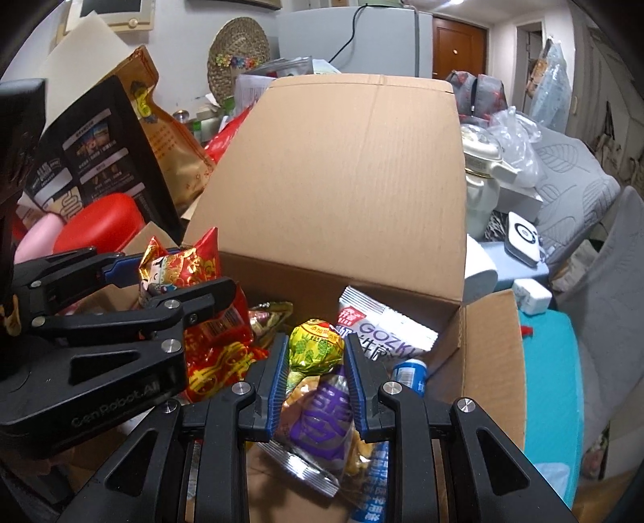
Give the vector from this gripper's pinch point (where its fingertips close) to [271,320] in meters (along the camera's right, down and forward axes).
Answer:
(-0.037, 0.000, 0.065)

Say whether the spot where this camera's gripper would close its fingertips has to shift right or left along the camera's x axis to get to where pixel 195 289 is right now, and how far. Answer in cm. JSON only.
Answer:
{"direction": "left", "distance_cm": 5.8}

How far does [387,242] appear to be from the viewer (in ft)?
0.526

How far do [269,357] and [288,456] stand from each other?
0.079 meters

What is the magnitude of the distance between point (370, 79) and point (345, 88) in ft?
0.116

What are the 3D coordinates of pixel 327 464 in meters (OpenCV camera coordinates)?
(0.006, 0.103, 0.107)

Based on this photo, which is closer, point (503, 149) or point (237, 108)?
point (503, 149)

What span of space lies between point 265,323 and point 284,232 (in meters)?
0.072

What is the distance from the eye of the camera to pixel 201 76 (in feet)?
1.425

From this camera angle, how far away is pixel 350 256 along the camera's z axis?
16.4 cm

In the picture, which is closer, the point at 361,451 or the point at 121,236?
the point at 361,451

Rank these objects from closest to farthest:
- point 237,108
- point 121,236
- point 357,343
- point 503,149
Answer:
point 357,343
point 121,236
point 503,149
point 237,108

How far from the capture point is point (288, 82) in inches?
9.30

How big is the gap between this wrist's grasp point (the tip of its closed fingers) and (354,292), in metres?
0.043

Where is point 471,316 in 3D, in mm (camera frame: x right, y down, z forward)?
(93, 25, 127)

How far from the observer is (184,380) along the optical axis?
0.229ft

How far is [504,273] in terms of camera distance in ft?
0.778

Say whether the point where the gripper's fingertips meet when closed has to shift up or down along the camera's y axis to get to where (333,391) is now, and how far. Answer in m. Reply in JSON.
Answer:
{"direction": "down", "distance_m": 0.023}

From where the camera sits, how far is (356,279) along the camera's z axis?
0.160 meters

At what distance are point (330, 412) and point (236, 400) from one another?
6.1 centimetres

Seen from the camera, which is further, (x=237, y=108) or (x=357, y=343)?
(x=237, y=108)

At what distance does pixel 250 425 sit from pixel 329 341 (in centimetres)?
5.3

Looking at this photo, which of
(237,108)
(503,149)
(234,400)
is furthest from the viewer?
(237,108)

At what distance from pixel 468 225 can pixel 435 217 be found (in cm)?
15.5

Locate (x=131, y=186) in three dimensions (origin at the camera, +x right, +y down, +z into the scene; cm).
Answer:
(-20.7, -10.0, 20.7)

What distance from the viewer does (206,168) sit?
0.287 meters

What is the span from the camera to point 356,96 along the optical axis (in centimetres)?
20.4
